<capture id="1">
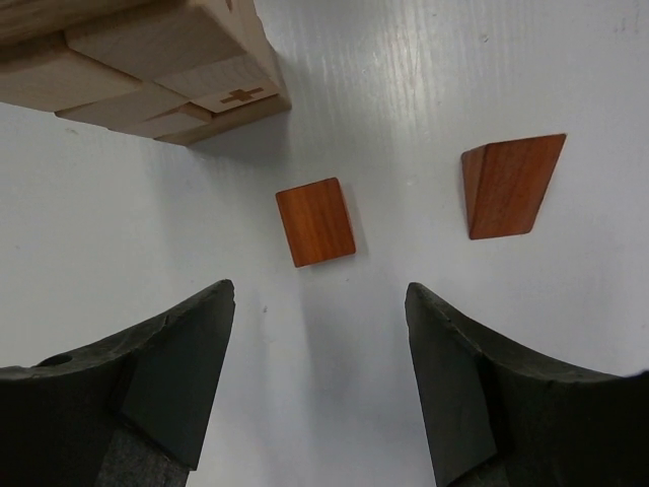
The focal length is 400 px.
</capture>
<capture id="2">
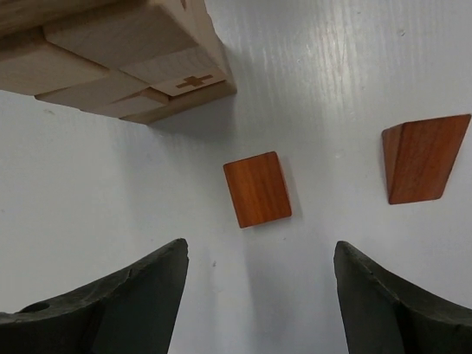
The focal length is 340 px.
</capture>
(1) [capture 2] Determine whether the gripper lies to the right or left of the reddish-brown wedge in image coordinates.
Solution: left
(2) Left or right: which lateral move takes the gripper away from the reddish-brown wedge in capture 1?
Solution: left
